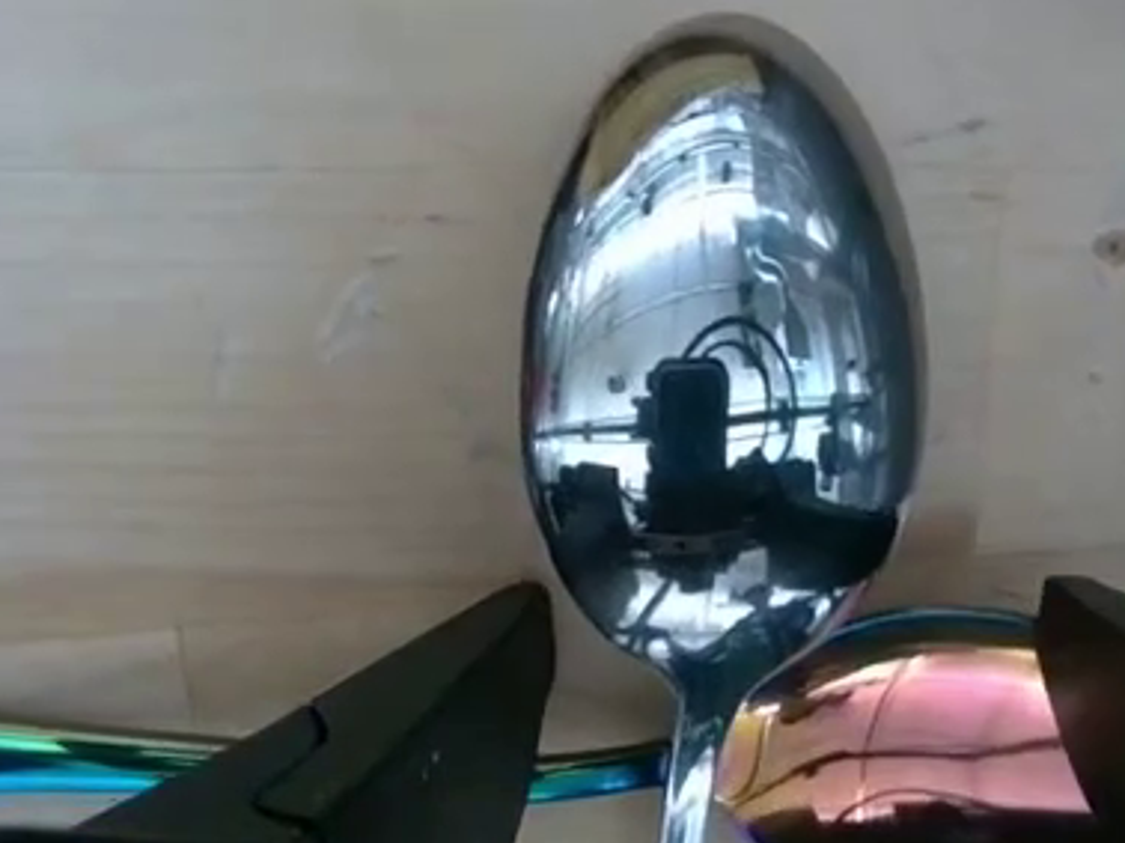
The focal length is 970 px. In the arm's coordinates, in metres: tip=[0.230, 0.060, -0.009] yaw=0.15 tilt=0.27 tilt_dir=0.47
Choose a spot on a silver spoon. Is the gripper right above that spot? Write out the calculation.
Silver spoon: at (718, 492)
Spot straight below the gripper: (784, 610)
Error right in the picture ~ -0.010 m
Error up in the picture ~ 0.018 m
Picture right, in the arm's axes = (cos(yaw), sin(yaw)) = (cos(0.15), sin(0.15)) = (0.989, 0.149)
Picture up, in the arm's axes = (-sin(yaw), cos(yaw)) = (-0.149, 0.989)
Move = error right * picture right + error up * picture up = -0.010 * (0.989, 0.149) + 0.018 * (-0.149, 0.989) = (-0.013, 0.016) m
Goal = tip + move = (0.230, 0.060) + (-0.013, 0.016) = (0.217, 0.076) m
Length of the move = sqrt((-0.013)**2 + 0.016**2) = 0.021 m
Lined up (within 0.02 m)? 0.021 >= 0.02, so no
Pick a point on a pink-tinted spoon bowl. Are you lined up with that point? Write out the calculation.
Pink-tinted spoon bowl: at (909, 775)
Spot straight below the gripper: (784, 610)
Error right in the picture ~ 0.012 m
Error up in the picture ~ -0.018 m
Picture right, in the arm's axes = (cos(yaw), sin(yaw)) = (cos(0.15), sin(0.15)) = (0.989, 0.149)
Picture up, in the arm's axes = (-sin(yaw), cos(yaw)) = (-0.149, 0.989)
Move = error right * picture right + error up * picture up = 0.012 * (0.989, 0.149) + (-0.018) * (-0.149, 0.989) = (0.015, -0.016) m
Goal = tip + move = (0.230, 0.060) + (0.015, -0.016) = (0.245, 0.044) m
Length of the move = sqrt(0.015**2 + (-0.016)**2) = 0.022 m
Lined up (within 0.02 m)? 0.022 >= 0.02, so no
